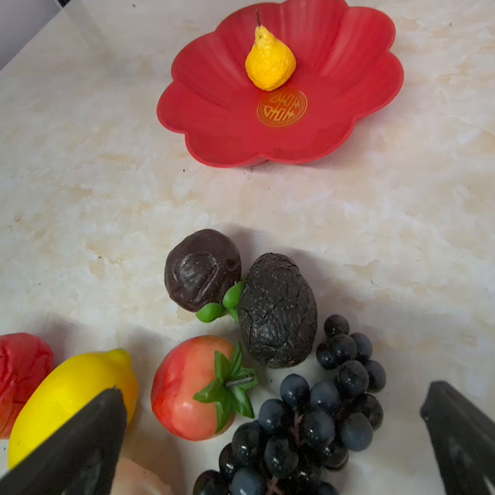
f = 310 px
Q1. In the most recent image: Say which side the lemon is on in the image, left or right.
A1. Left

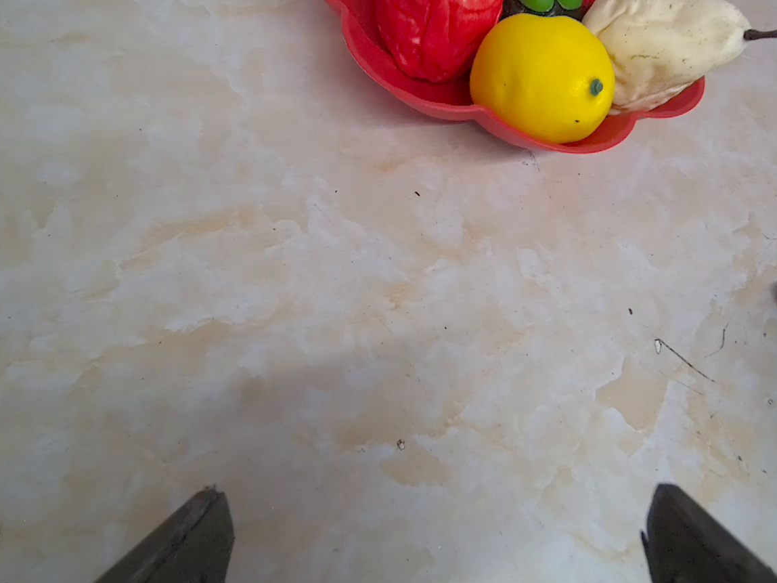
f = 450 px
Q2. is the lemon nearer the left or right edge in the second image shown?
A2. Right

